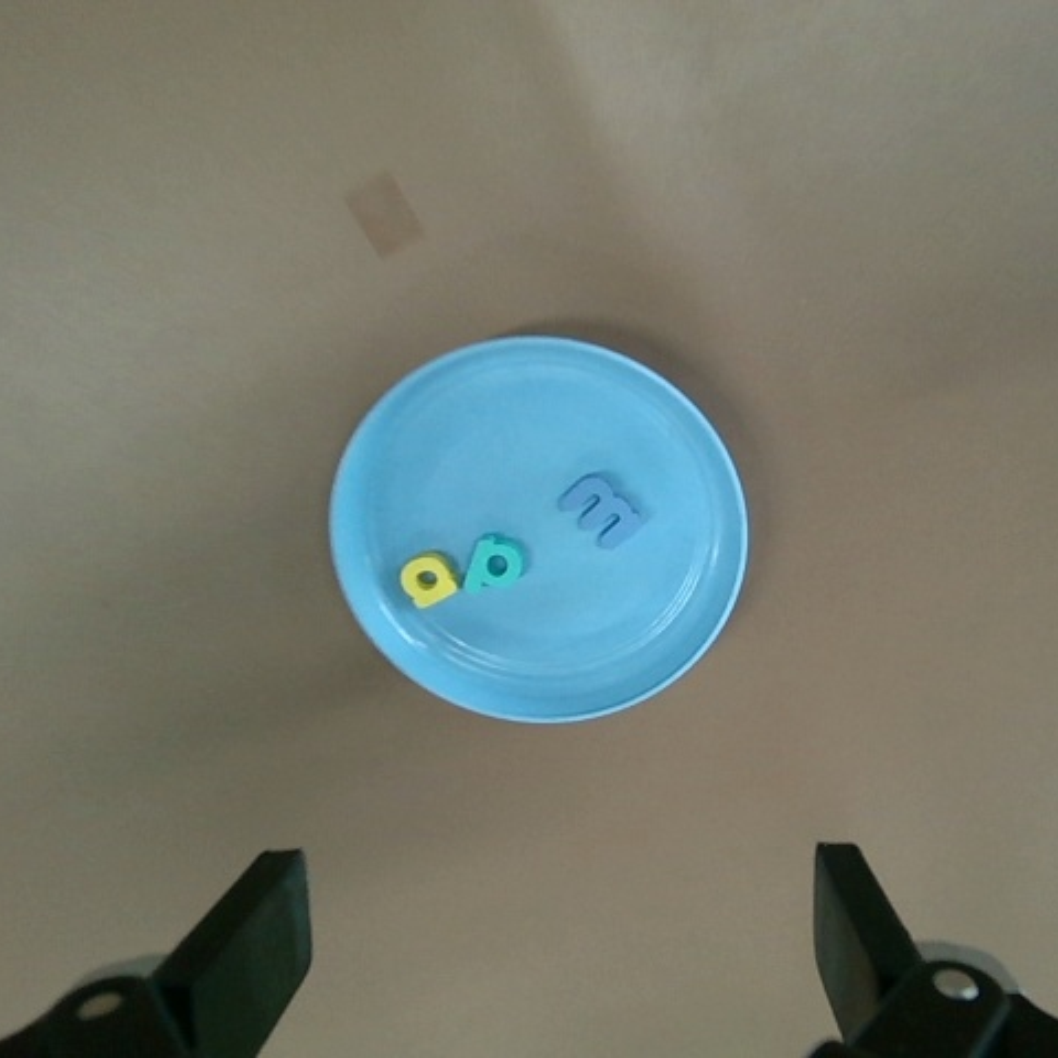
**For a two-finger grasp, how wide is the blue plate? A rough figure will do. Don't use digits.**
Twenty centimetres.

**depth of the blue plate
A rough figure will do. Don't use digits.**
Forty-one centimetres.

